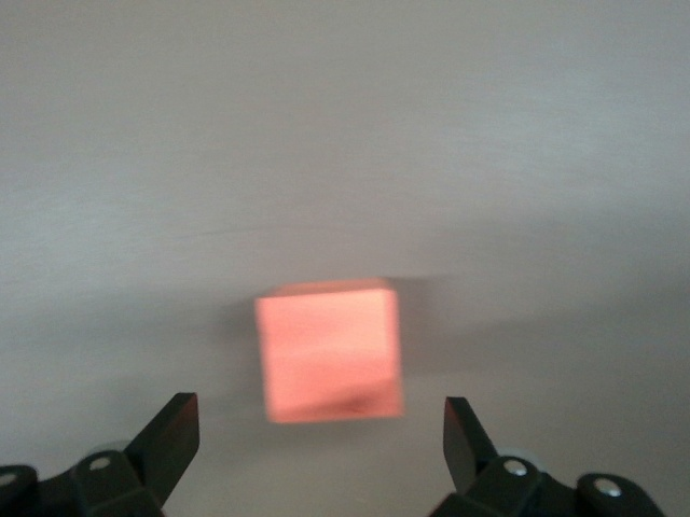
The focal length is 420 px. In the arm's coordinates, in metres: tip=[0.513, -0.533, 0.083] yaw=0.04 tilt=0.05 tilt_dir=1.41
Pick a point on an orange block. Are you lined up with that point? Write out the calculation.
Orange block: pixel (327, 333)
Spot straight below the gripper: (325, 397)
Error right in the picture ≈ 0.001 m
Error up in the picture ≈ 0.029 m
Picture right, in the arm's axes = (cos(yaw), sin(yaw)) = (cos(0.04), sin(0.04)) = (0.999, 0.040)
Picture up, in the arm's axes = (-sin(yaw), cos(yaw)) = (-0.040, 0.999)
Move = error right × picture right + error up × picture up = 0.001 × (0.999, 0.040) + 0.029 × (-0.040, 0.999) = (0.000, 0.029) m
Goal = tip + move = (0.513, -0.533) + (0.000, 0.029) = (0.513, -0.504) m
Length of the move = √(0.000² + 0.029²) = 0.029 m
Lined up (within 0.02 m)? 0.029 ≥ 0.02, so no
